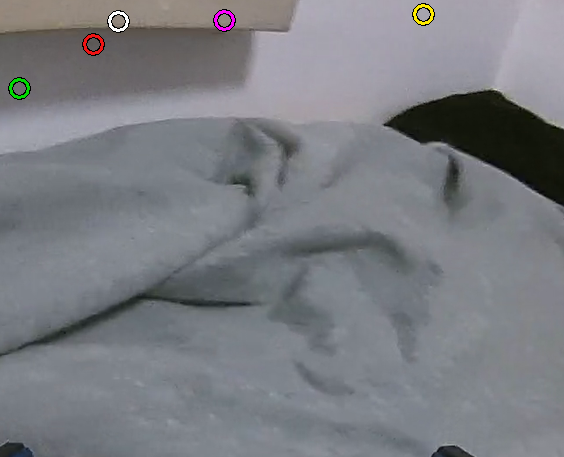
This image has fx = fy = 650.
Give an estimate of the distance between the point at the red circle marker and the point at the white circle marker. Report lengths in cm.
Roughly 5.0 cm.
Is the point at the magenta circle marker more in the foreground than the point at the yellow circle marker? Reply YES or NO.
YES.
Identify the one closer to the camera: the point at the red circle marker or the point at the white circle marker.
The point at the white circle marker.
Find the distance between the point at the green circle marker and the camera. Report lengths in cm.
Roughly 26.4 cm.
